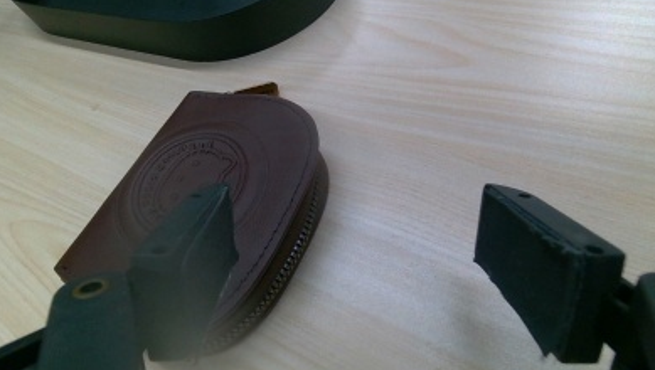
(1) How far from the brown leather zip pouch at x=258, y=158 is the spot at pixel x=211, y=195? (Unit: inches) Roughly is fine.
Solution: 2 in.
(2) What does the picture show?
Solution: A dark brown item with a zipper and an embossed round emblem lies on a light wood-grain surface between two dark gripper fingers, with part of a dark rounded object behind it.
(3) Can you tell me which is farther away, the spot at pixel x=211, y=195 or the spot at pixel x=319, y=167?
Solution: The spot at pixel x=319, y=167.
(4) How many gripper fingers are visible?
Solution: Two
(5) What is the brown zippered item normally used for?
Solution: Holding small items such as coins or cards
(6) Give me the depth of the brown leather zip pouch at x=258, y=158. (Unit: inches) Roughly is fine.
Solution: 6 in.
